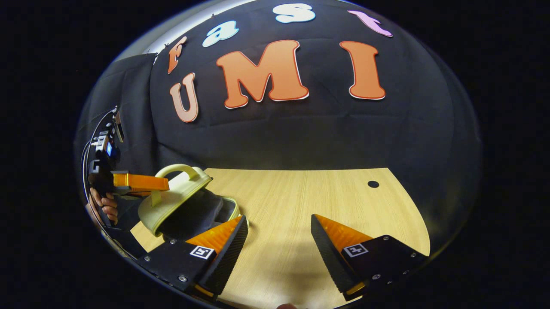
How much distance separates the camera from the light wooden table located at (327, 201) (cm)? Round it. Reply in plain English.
From where the picture was taken, the light wooden table located at (327, 201) is about 45 cm away.

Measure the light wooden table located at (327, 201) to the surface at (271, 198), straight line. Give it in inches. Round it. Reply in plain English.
A string stretched from the light wooden table located at (327, 201) to the surface at (271, 198) would measure 8 in.

